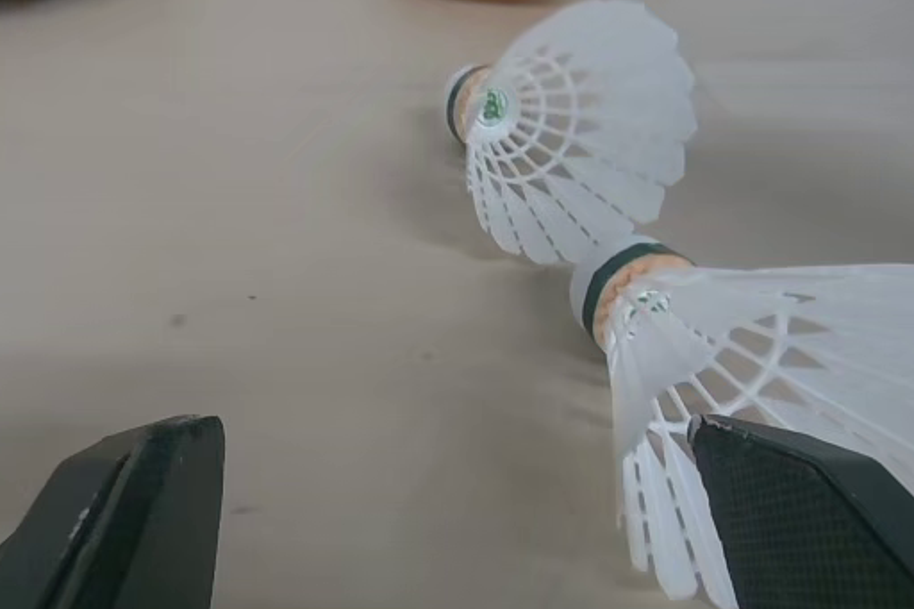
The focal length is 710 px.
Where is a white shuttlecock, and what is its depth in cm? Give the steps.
Position in the image: (575, 129)
Edge pixels: (469, 191), (688, 70)
Size in the image = sqrt((688 - 469)^2 + (191 - 70)^2) = 250 px
True size: about 6.4 cm
Distance from the camera = focal length * true size / size in the image = 710 * 6.4 / 250 = 18.2 cm
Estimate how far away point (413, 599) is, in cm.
12.0
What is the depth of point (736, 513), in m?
0.090
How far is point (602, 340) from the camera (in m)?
0.141
